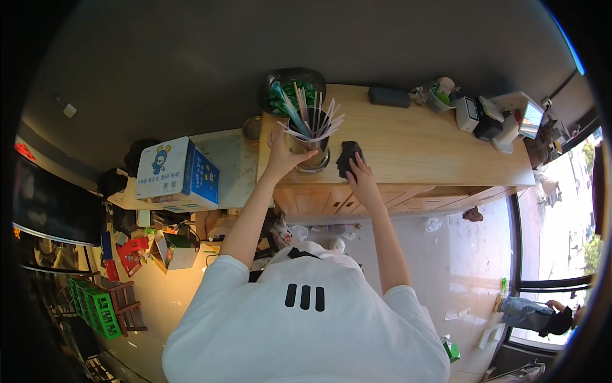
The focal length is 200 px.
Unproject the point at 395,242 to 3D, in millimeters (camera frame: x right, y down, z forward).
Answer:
(203, 123, 423)

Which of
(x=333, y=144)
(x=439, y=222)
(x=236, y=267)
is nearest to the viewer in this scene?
(x=236, y=267)

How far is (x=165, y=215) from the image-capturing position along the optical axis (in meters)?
1.324

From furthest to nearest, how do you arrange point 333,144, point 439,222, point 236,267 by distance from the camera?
1. point 439,222
2. point 333,144
3. point 236,267

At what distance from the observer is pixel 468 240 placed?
5.184 feet

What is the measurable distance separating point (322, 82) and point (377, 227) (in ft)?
1.573

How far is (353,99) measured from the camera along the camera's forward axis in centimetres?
64.7

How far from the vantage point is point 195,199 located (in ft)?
2.088

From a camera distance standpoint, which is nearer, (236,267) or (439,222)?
(236,267)

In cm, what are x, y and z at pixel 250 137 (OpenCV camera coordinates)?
(-26.9, -24.2, 83.5)

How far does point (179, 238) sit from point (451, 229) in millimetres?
2592

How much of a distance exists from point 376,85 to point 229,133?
0.725 meters

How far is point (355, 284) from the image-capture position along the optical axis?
0.308m

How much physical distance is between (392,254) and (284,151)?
1.137 feet

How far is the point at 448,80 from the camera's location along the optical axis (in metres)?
0.546

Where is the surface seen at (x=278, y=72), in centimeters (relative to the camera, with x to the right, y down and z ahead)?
(-10.5, -38.8, 55.2)

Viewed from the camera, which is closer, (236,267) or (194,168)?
(236,267)

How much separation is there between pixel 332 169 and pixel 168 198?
1.387 metres

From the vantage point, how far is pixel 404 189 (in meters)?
0.650

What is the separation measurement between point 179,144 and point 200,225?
2.844 feet

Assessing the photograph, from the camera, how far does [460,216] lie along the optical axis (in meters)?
1.643

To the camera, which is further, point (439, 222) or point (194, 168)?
point (439, 222)

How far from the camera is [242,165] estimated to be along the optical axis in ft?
2.849
